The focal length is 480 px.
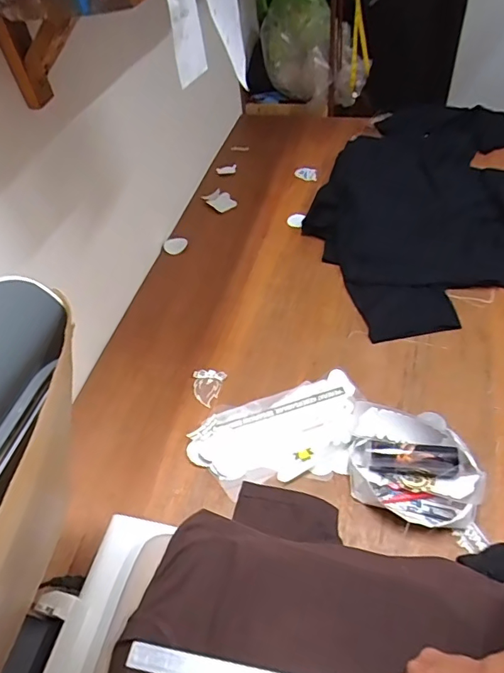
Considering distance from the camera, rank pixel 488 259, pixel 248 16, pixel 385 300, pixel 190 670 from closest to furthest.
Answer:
pixel 190 670
pixel 385 300
pixel 488 259
pixel 248 16

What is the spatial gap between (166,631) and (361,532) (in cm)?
32.3

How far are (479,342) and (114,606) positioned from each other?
0.781 meters

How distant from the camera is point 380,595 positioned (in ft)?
1.910

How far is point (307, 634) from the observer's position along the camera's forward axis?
558mm

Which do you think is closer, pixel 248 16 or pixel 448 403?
pixel 448 403

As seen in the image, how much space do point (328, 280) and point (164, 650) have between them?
784mm

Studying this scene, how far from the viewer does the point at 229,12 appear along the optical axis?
660 mm

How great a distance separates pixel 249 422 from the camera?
853 mm

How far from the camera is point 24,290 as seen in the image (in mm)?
317

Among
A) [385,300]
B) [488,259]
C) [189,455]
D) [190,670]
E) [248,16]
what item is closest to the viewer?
[190,670]

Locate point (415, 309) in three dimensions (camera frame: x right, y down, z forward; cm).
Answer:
(34.5, -5.6, 100.6)

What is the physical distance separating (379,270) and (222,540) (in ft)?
2.335

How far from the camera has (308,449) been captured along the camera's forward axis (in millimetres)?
814

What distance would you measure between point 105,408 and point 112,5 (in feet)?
2.227

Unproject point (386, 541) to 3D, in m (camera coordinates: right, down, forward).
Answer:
(0.203, 0.310, 0.720)

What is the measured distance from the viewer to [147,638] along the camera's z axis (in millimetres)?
555

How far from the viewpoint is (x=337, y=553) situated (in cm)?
62.0

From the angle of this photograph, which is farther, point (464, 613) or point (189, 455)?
point (189, 455)

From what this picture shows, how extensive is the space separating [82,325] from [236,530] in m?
0.564

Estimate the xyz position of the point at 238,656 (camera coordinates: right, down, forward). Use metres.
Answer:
(-0.015, 0.360, 0.538)

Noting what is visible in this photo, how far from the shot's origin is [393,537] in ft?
2.365

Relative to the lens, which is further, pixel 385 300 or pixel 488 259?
pixel 488 259
